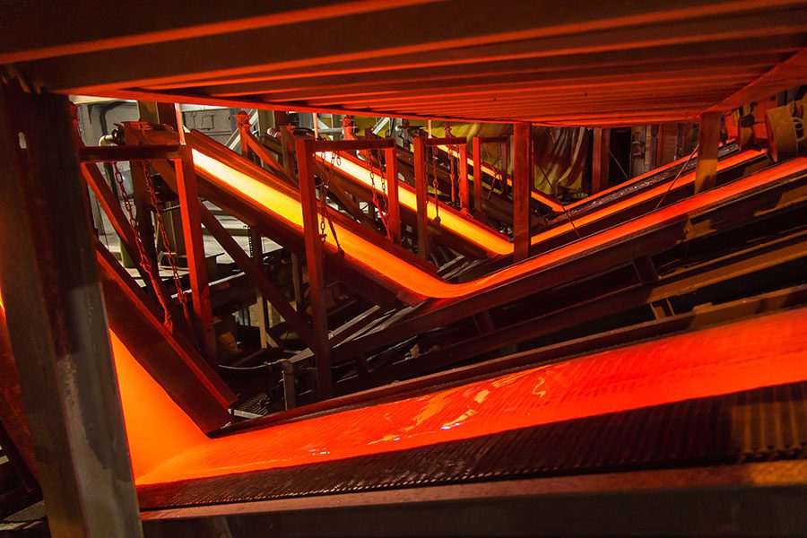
Along the optical axis, the vertical support post at pixel column 314, row 265 lies beyond the point at column 203, row 44 by 2.00 m.
From the viewpoint, the point at column 123, row 329 is farther than the point at column 63, row 276 by approximately 1.13 m.
By my estimate, the hanging chain at pixel column 143, row 250 is 3.07 m from the camera.
The direct distance between the vertical support post at pixel column 314, row 265 and the hanging chain at pixel column 143, row 250 works out to 0.85 m.
As the crow flies, the point at column 58, row 72 to the point at column 203, row 44 is 0.37 m.
The camera sees the point at column 58, row 72 at a depth of 1.65 m.
